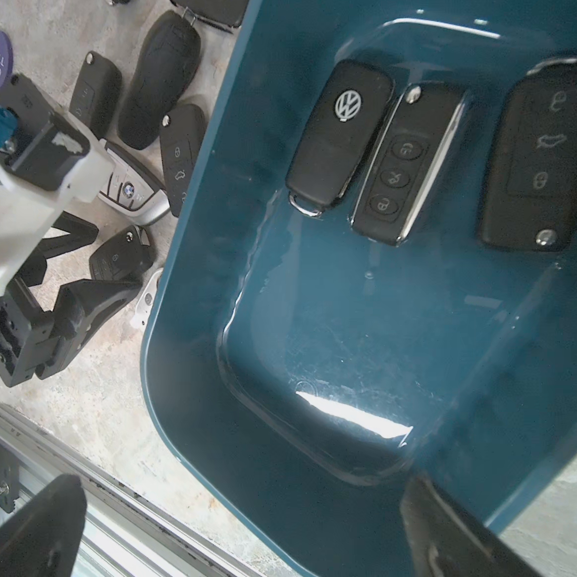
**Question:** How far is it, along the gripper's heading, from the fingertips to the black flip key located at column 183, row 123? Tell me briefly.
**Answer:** About 18.0 cm.

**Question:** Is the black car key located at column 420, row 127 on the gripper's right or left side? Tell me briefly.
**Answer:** Right!

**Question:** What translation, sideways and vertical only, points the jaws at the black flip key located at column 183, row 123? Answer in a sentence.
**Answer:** The move is 3.9 cm to the left and 8.6 cm up.

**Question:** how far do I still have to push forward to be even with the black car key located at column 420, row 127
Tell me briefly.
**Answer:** The black car key located at column 420, row 127: 10.3 cm.

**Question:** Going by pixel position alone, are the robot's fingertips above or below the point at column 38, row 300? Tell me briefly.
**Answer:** In the photo, the robot's fingertips are below the point at column 38, row 300.

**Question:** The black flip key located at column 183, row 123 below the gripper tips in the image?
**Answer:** No.

